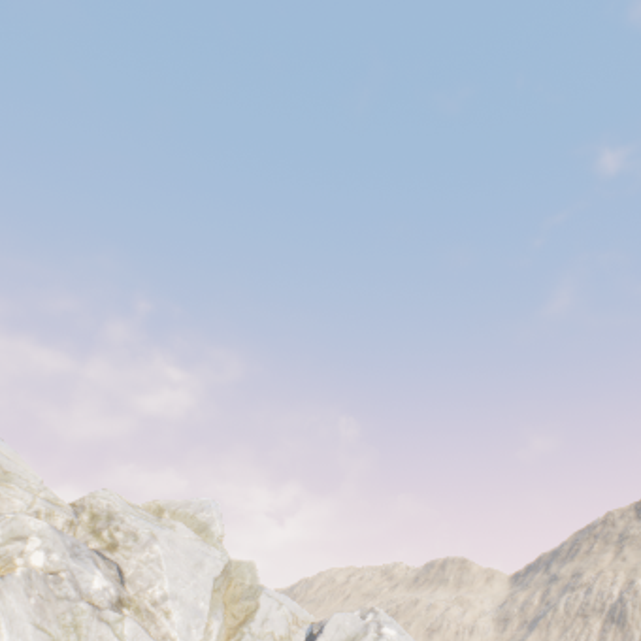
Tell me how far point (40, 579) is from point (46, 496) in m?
6.77

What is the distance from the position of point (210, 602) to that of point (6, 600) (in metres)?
8.41

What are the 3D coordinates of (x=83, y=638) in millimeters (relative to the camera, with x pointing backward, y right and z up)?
(-20250, -7832, -10791)

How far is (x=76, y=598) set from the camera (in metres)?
21.1

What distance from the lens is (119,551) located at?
25324 mm

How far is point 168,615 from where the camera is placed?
22670mm

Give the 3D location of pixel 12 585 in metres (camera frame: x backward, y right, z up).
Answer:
(-19.92, -9.87, -8.72)

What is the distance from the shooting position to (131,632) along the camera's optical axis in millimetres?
21216

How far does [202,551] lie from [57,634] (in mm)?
8313

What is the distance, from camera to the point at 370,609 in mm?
27834

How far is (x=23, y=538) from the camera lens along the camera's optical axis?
22031 mm

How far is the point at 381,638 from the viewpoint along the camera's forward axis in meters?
24.9

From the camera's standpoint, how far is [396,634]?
85.2 ft

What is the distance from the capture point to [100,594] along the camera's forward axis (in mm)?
21920

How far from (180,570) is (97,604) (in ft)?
13.7

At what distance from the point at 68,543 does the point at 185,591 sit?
194 inches

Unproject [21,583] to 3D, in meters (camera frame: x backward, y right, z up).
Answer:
(-20.17, -9.69, -8.78)
